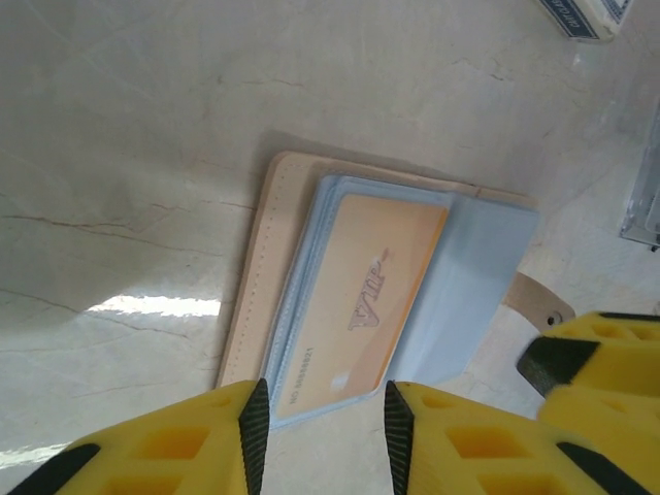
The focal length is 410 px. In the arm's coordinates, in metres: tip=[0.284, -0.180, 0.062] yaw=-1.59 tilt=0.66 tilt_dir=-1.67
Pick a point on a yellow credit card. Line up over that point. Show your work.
Yellow credit card: at (384, 239)
Spot straight below the gripper: (239, 311)
Offset right in the image ≈ 0.052 m
Offset up in the image ≈ 0.012 m
Image right, in the arm's axes = (cos(yaw), sin(yaw)) = (cos(-1.59), sin(-1.59)) = (-0.019, -1.000)
Image up, in the arm's axes = (-sin(yaw), cos(yaw)) = (1.000, -0.019)
Move = offset right · image right + offset up · image up = 0.052 · (-0.019, -1.000) + 0.012 · (1.000, -0.019) = (0.011, -0.052) m
New position = tip + move = (0.284, -0.180) + (0.011, -0.052) = (0.295, -0.232) m
Distance to move = √(0.011² + (-0.052)²) = 0.053 m
Lined up already (within 0.02 m)? 0.053 ≥ 0.02, so no
